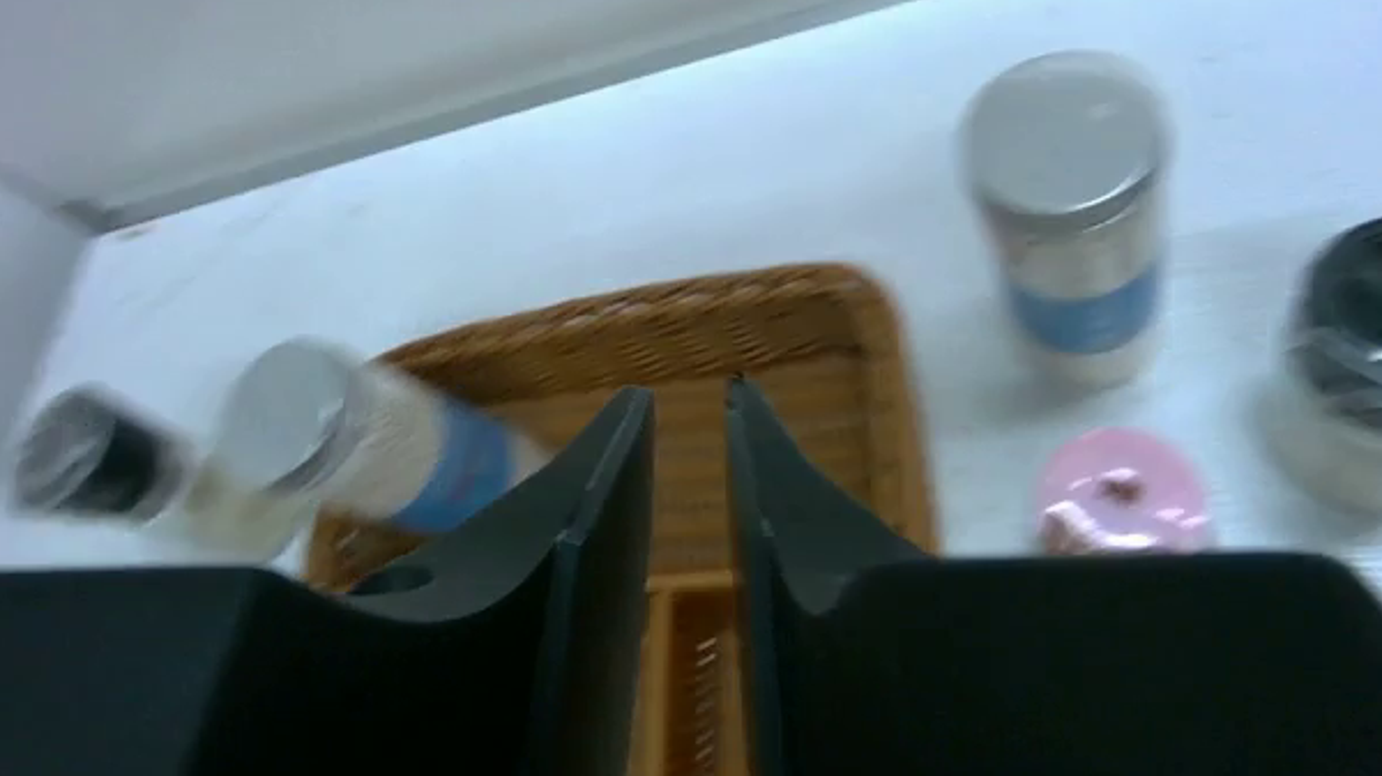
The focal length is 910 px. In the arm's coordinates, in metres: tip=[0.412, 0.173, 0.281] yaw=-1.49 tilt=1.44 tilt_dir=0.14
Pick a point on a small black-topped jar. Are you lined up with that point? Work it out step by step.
Small black-topped jar: pixel (1367, 422)
Spot straight below the gripper: (989, 653)
Gap right in the image ≈ 0.129 m
Gap up in the image ≈ 0.036 m
Image right, in the arm's axes = (cos(yaw), sin(yaw)) = (cos(-1.49), sin(-1.49)) = (0.081, -0.997)
Image up, in the arm's axes = (-sin(yaw), cos(yaw)) = (0.997, 0.081)
Move = gap right · image right + gap up · image up = 0.129 · (0.081, -0.997) + 0.036 · (0.997, 0.081) = (0.046, -0.126) m
Goal = tip + move = (0.412, 0.173) + (0.046, -0.126) = (0.458, 0.047) m
Length of the move = √(0.046² + (-0.126)²) = 0.134 m
Lined up (within 0.02 m)? 0.134 ≥ 0.02, so no
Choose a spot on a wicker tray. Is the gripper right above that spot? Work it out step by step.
Wicker tray: pixel (814, 330)
Spot straight below the gripper: (989, 653)
Gap right in the image ≈ -0.048 m
Gap up in the image ≈ 0.135 m
Image right, in the arm's axes = (cos(yaw), sin(yaw)) = (cos(-1.49), sin(-1.49)) = (0.081, -0.997)
Image up, in the arm's axes = (-sin(yaw), cos(yaw)) = (0.997, 0.081)
Move = gap right · image right + gap up · image up = -0.048 · (0.081, -0.997) + 0.135 · (0.997, 0.081) = (0.131, 0.059) m
Goal = tip + move = (0.412, 0.173) + (0.131, 0.059) = (0.543, 0.232) m
Length of the move = √(0.131² + 0.059²) = 0.144 m
Lined up (within 0.02 m)? 0.144 ≥ 0.02, so no
